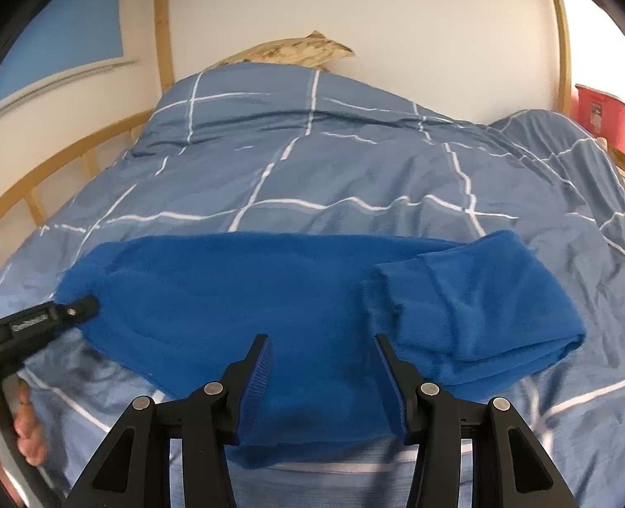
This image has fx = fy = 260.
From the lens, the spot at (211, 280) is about 21 cm away.
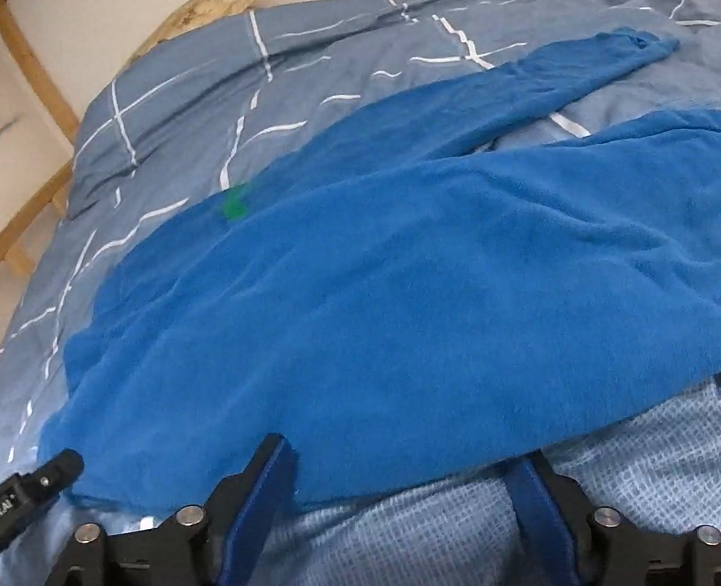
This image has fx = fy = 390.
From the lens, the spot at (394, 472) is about 10 cm away.
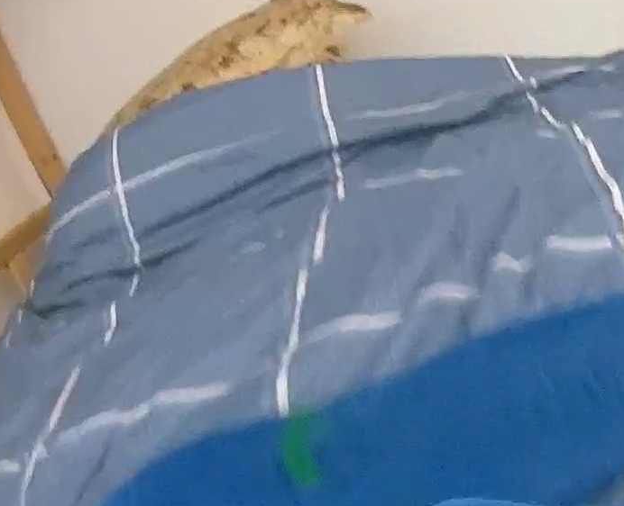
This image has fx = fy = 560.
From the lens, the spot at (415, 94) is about 85 cm away.
